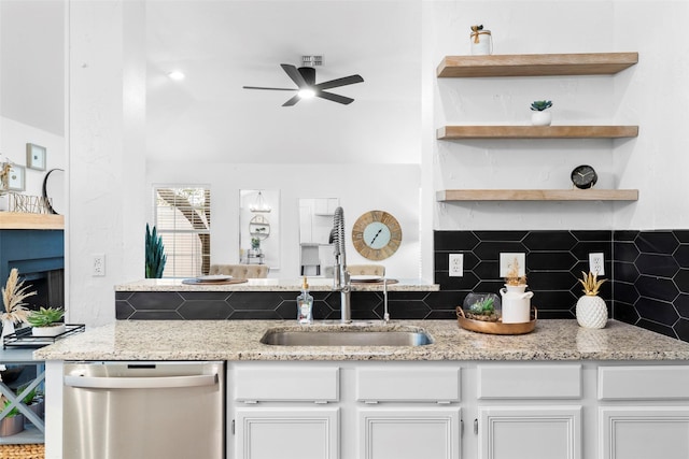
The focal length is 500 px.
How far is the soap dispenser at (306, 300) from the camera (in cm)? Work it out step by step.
Opposite edges: (305, 276), (305, 323)
Actual size ≈ 21.3 cm
Size in the image = 323 − 276 = 47 px
Distance = focal length × actual size ÷ size in the image = 500 × 21.3 ÷ 47 = 226.6 cm
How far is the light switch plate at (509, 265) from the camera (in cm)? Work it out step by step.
Opposite edges: (499, 265), (525, 265)
Actual size ≈ 12.7 cm
Size in the image = 525 − 499 = 26 px
Distance = focal length × actual size ÷ size in the image = 500 × 12.7 ÷ 26 = 244.2 cm
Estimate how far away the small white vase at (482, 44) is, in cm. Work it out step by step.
Opposite edges: (481, 30), (481, 55)
Actual size ≈ 11.2 cm
Size in the image = 55 − 30 = 25 px
Distance = focal length × actual size ÷ size in the image = 500 × 11.2 ÷ 25 = 224.0 cm
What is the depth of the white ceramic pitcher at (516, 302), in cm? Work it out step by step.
Opposite edges: (517, 285), (517, 323)
Actual size ≈ 15.8 cm
Size in the image = 323 − 285 = 38 px
Distance = focal length × actual size ÷ size in the image = 500 × 15.8 ÷ 38 = 207.9 cm
